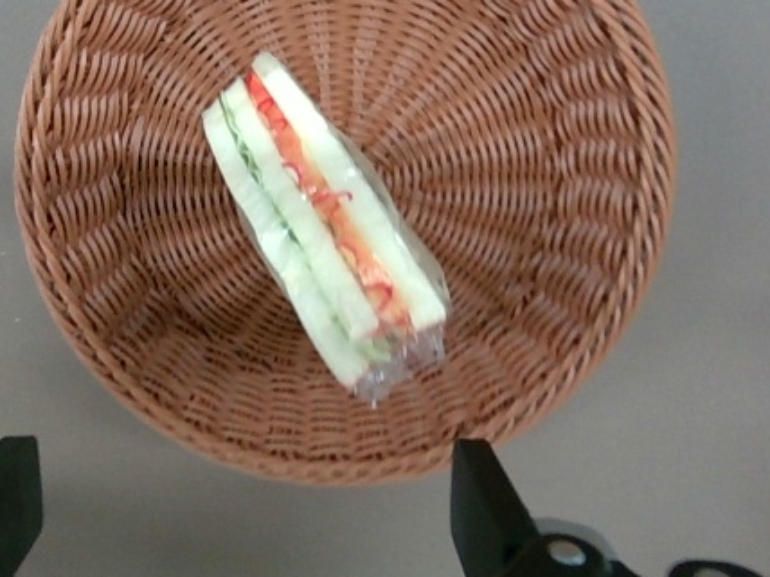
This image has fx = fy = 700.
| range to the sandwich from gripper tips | 12.0 centimetres. |
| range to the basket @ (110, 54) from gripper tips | 21.6 centimetres. |
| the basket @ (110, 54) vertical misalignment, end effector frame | Up by 10.3 centimetres. |
